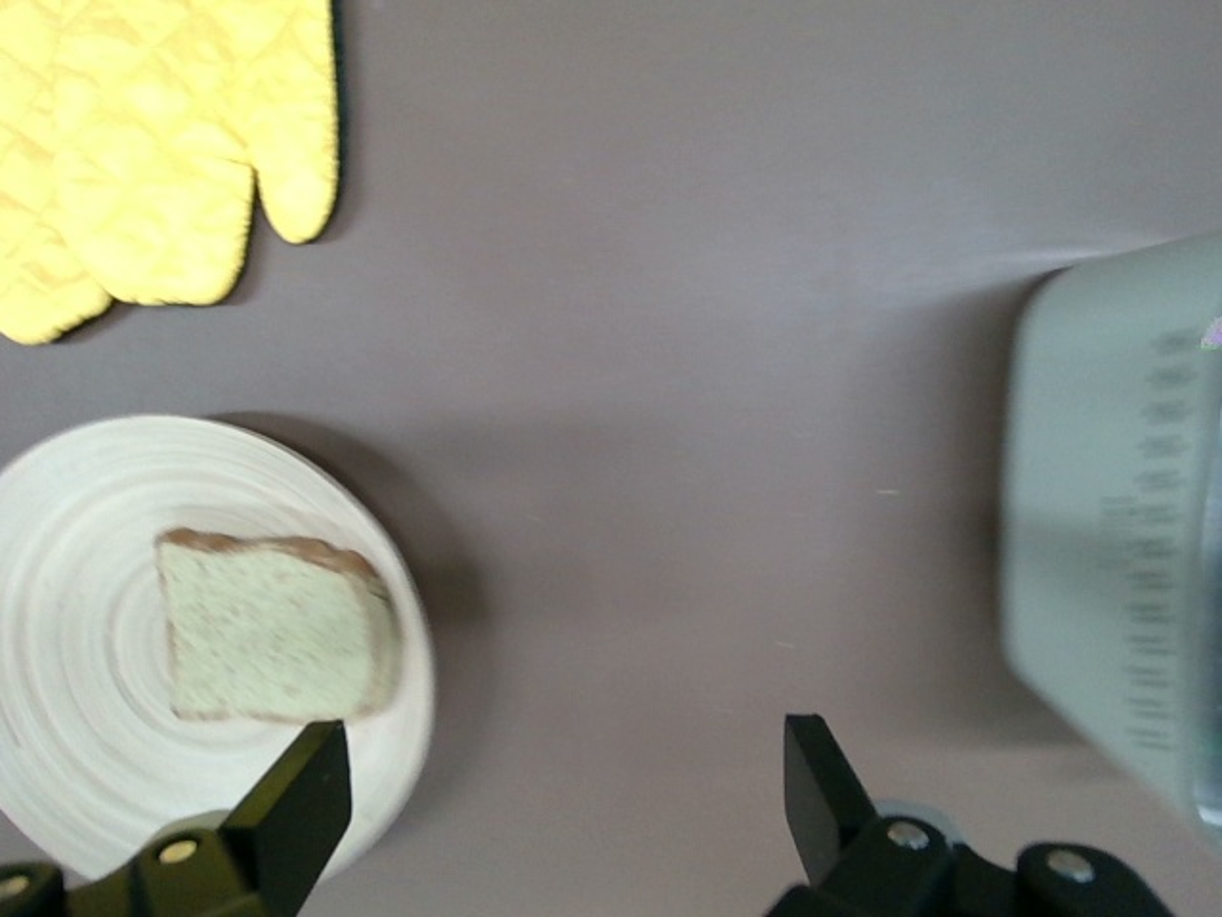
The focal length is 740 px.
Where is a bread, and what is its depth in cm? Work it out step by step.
Location: (281, 621)
Edges: (169, 624), (398, 629)
Apparent span = sqrt((398 - 169)^2 + (629 - 624)^2) = 229 px
Actual span ≈ 13.9 cm
Distance from the camera = focal length * actual span / apparent span = 740 * 13.9 / 229 = 44.9 cm
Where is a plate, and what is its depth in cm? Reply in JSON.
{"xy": [104, 768], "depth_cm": 46.8}
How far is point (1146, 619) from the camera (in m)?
0.290
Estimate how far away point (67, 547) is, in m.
0.441
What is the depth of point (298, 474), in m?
0.410
